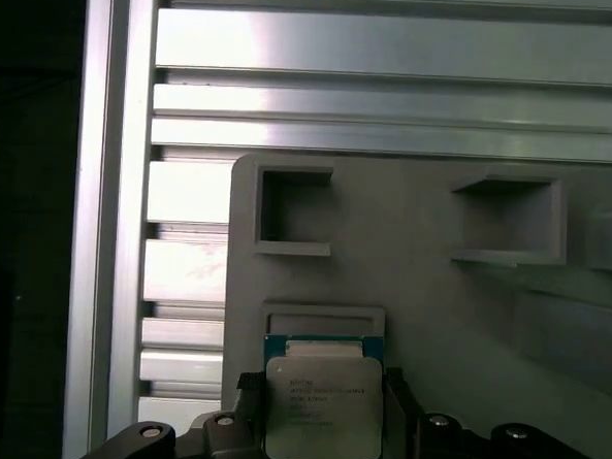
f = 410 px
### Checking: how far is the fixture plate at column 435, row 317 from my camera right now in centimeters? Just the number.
20.1

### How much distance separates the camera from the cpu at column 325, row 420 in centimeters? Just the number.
14.7

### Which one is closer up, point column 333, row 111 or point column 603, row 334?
point column 603, row 334

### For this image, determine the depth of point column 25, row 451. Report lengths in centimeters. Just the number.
101.2

